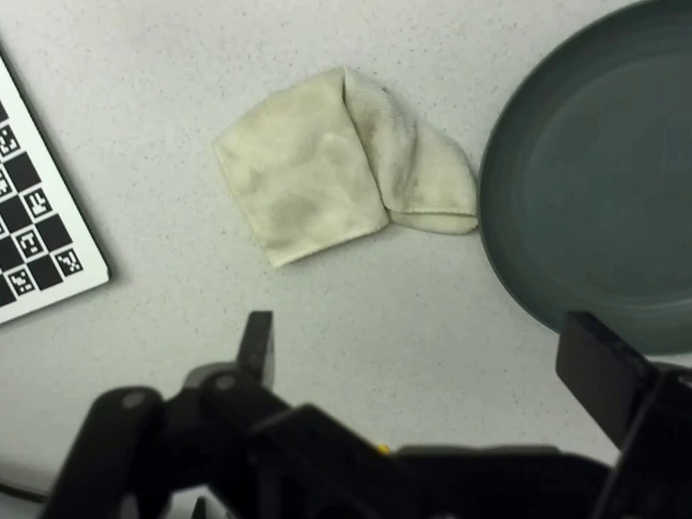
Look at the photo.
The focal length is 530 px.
1. Please report the distance between the lens and the folded towel located at (309, 173). Give it in mm. Digits only.
409
2. Where in the image can you see a grey plate?
(655, 166)
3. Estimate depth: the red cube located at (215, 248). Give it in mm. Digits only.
not in the image
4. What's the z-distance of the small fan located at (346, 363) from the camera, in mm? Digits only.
no small fan visible
